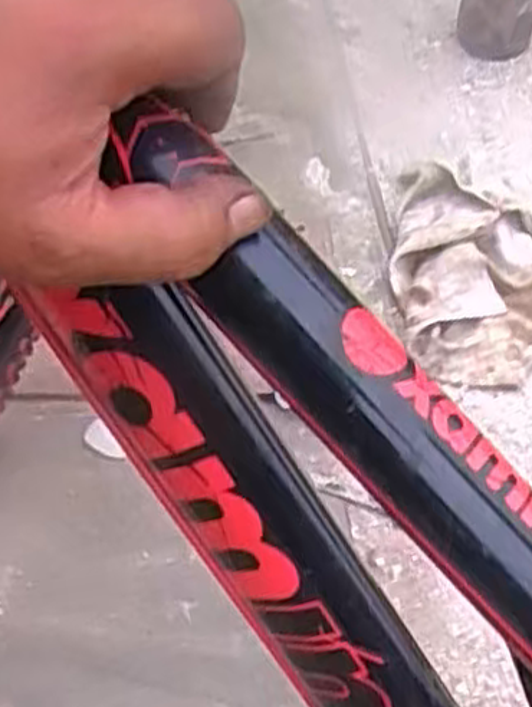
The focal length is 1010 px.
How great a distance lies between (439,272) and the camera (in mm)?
1038

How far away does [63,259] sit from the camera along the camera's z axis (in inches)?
10.97

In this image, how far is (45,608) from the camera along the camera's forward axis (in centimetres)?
82.7

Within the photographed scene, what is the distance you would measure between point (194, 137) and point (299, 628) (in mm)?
189

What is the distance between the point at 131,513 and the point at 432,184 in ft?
1.564

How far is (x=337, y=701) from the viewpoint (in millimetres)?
399

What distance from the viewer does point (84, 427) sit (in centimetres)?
94.6

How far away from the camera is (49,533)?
0.873m

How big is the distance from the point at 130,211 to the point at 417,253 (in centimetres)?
79.4

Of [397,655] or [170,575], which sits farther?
[170,575]

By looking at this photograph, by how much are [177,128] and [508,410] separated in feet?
2.387

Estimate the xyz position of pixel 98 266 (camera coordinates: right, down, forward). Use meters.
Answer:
(-0.045, -0.023, 0.282)

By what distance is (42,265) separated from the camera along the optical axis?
28.1 cm

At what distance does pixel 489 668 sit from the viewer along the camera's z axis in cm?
82.5

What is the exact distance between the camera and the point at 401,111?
1.236m

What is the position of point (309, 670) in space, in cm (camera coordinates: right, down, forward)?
(1.7, 12.7, 39.8)

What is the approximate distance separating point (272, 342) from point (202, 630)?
0.569 metres

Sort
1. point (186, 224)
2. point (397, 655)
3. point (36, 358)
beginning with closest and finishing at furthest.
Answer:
point (186, 224) → point (397, 655) → point (36, 358)

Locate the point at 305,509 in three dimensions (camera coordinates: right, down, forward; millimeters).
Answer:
(14, 57, 365)

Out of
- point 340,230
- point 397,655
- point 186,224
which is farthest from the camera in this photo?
point 340,230

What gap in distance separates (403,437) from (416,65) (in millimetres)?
1075

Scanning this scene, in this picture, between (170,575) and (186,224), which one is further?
(170,575)
